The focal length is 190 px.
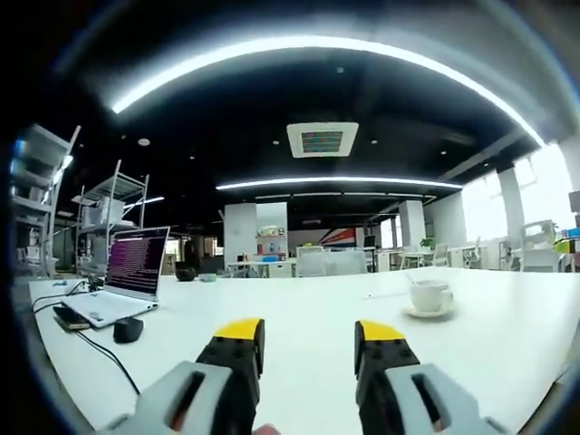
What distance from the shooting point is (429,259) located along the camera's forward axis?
11.763 feet

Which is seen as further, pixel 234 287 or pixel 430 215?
pixel 430 215

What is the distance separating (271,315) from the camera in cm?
46.4

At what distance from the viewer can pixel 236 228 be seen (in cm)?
544.1

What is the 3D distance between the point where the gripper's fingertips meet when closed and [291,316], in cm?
37.1

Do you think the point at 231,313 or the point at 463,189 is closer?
the point at 231,313

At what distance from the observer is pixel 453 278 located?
64.3 cm

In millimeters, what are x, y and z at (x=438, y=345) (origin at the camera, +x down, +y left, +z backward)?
(176, -213, -208)

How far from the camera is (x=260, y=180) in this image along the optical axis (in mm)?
4113

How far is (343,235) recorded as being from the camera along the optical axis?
5.46 m

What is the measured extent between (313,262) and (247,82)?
6.518ft

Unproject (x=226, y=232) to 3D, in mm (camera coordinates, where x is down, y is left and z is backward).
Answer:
(-59, 2311, -5375)

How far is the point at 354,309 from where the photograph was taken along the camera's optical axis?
18.98 inches

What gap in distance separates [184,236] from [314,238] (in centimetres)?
405.4

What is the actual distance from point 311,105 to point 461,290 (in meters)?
2.42

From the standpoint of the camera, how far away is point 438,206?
5.37m

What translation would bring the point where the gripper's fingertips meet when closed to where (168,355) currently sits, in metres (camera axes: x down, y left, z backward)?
(0.144, 0.215, -0.077)

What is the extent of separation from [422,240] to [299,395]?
5191 mm

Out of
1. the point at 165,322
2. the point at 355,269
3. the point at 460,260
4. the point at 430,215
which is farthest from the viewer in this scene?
the point at 430,215

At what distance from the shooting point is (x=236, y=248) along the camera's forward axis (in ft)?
17.67

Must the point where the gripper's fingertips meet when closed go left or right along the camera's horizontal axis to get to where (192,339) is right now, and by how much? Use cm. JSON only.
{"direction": "left", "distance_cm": 21.0}

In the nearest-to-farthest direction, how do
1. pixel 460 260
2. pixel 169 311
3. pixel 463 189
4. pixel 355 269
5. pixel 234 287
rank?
pixel 169 311 → pixel 234 287 → pixel 355 269 → pixel 460 260 → pixel 463 189

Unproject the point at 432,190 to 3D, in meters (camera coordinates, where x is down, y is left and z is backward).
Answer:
(-1.369, -4.042, -4.897)

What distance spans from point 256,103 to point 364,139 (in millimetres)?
1782

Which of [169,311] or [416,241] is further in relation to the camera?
[416,241]

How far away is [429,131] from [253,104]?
270.1 centimetres

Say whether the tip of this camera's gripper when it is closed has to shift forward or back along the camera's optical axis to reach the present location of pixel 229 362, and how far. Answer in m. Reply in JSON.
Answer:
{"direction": "back", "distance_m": 0.059}
